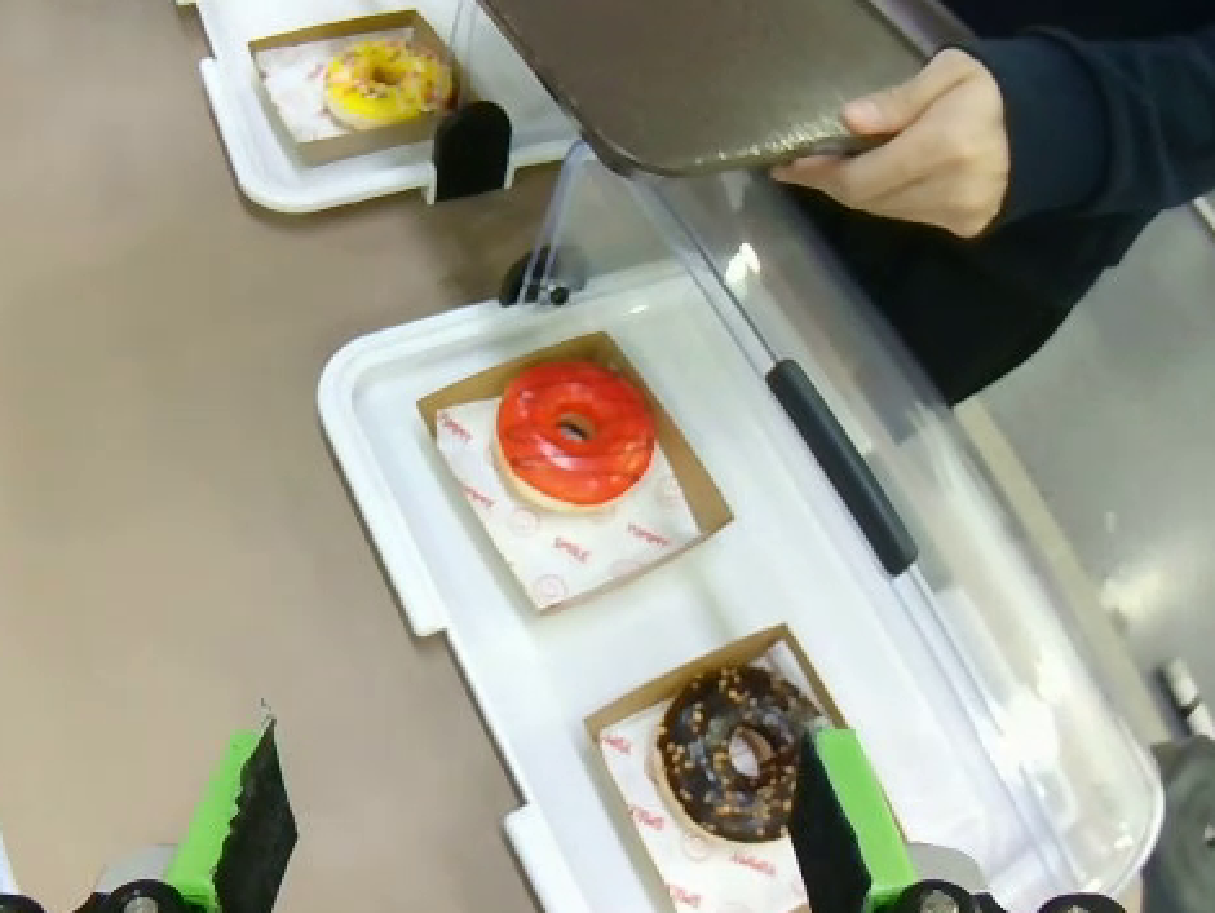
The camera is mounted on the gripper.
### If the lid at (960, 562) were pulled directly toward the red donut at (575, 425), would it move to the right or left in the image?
Left

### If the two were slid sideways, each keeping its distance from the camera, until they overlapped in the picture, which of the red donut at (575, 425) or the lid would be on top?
The lid

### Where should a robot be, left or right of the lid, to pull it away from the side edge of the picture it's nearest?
Left

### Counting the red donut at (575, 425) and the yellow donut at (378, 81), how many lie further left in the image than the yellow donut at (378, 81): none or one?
None

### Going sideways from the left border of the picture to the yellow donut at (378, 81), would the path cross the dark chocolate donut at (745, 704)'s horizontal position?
No

